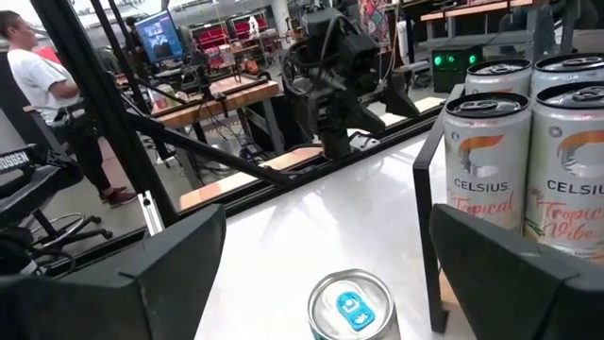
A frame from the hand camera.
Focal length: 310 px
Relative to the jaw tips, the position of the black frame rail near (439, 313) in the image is lower.
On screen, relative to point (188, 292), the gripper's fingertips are higher.
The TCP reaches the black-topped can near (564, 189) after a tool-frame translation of 16.9 cm to the right, 3.0 cm down and 9.2 cm forward.
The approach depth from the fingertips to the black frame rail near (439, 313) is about 11.1 cm.
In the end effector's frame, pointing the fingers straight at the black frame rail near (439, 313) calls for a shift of 11.2 cm to the right and 15.9 cm down.
